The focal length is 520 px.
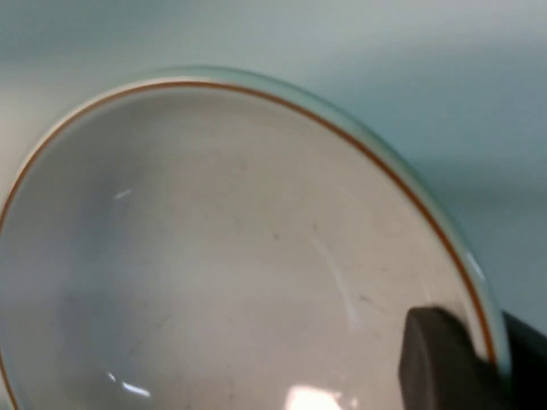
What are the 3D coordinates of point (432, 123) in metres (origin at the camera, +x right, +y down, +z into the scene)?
(0.045, -0.023, 0.148)

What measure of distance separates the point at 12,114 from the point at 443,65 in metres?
0.126

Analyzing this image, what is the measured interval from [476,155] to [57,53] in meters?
0.124

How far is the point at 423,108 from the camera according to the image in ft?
0.482

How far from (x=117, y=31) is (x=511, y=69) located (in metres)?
0.109

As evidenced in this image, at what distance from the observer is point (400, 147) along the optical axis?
15.0 centimetres

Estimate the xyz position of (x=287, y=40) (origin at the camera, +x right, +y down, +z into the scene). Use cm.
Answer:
(0.4, -4.6, 14.4)

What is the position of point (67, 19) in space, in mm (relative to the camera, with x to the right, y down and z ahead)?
(-58, -52, 147)

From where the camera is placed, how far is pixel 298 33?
14.3cm

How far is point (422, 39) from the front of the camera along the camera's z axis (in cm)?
14.2

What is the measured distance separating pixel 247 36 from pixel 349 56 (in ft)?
0.094

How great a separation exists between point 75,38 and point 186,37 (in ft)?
0.105

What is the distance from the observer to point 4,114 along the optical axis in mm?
155

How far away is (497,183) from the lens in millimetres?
151

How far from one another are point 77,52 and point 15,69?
0.065 ft

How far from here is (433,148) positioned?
0.491 ft

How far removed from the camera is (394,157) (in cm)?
15.1

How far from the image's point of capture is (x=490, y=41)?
0.462 ft
